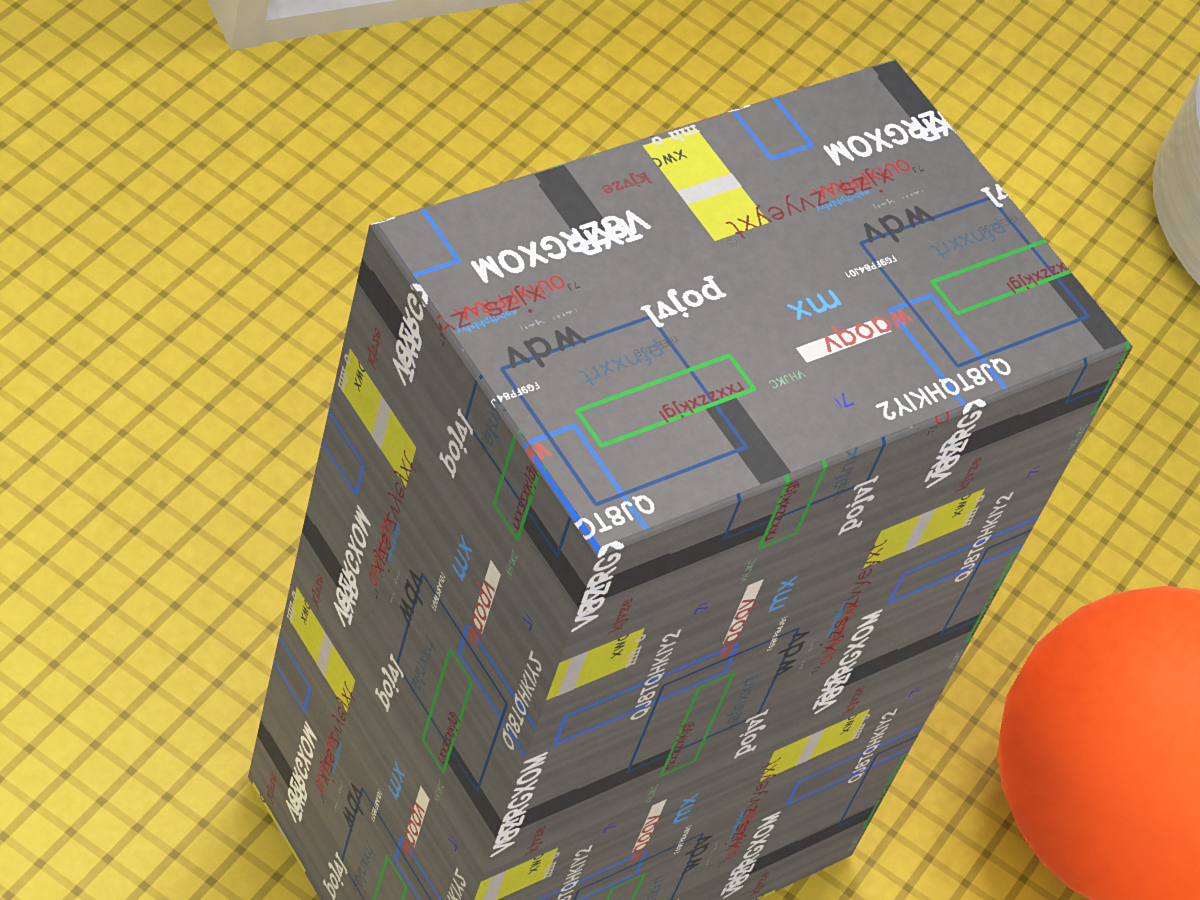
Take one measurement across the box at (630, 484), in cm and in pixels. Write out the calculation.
True span ~ 11.3 cm
Endpoints: (327, 417), (1010, 568)
Span in the image = sqrt((1010 - 327)**2 + (568 - 417)**2) = 699 px
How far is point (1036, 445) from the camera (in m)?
0.43
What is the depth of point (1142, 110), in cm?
68.6
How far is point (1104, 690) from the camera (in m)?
0.52
